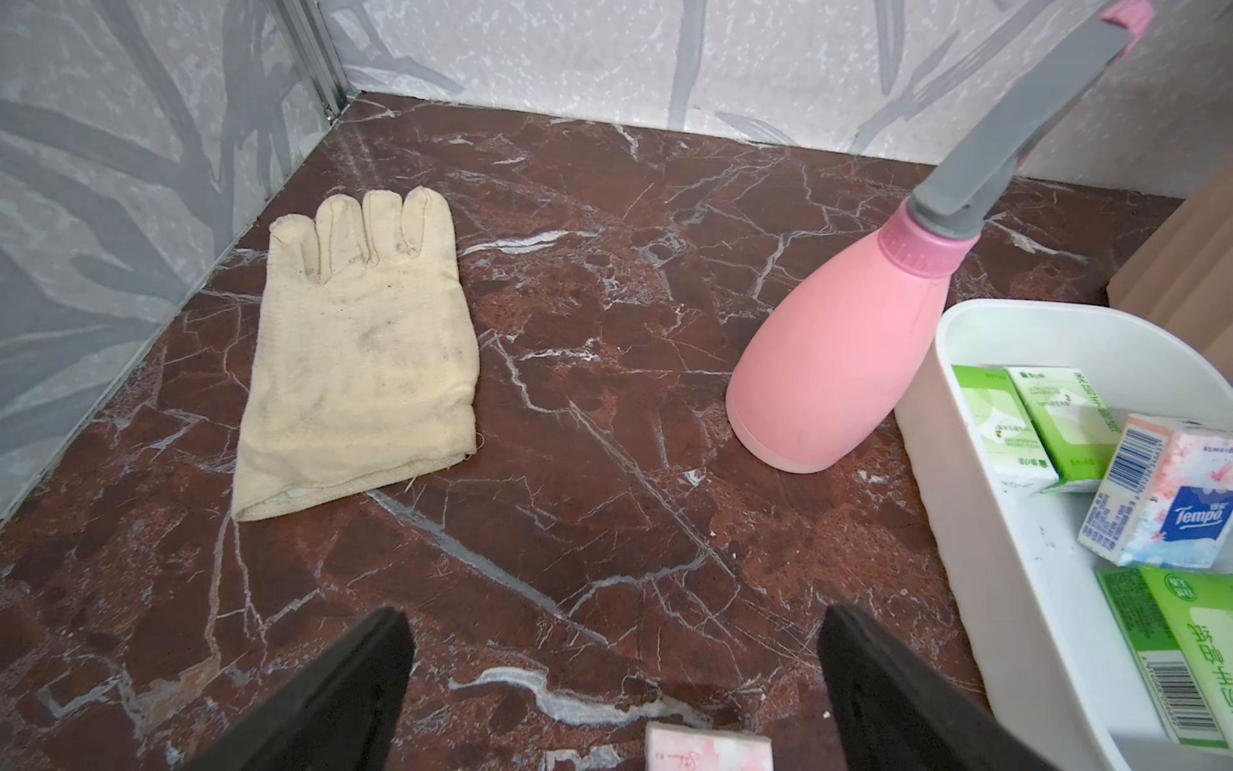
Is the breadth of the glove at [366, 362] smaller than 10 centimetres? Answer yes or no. no
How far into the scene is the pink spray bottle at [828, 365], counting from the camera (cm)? Close to 20.4 centimetres.
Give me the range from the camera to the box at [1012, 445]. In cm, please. 25.1 centimetres.
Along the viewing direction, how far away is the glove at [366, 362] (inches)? I'd say 11.2 inches.
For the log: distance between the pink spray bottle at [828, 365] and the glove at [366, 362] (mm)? About 277 millimetres.
